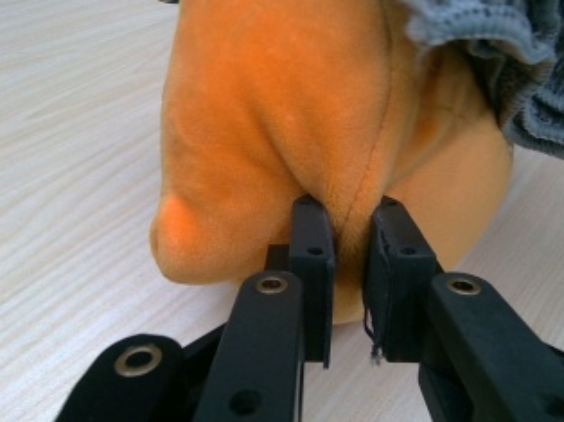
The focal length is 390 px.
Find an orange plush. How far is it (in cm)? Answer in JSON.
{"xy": [311, 108], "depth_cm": 11.3}
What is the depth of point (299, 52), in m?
0.111
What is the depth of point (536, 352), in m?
0.055
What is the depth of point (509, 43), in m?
0.093
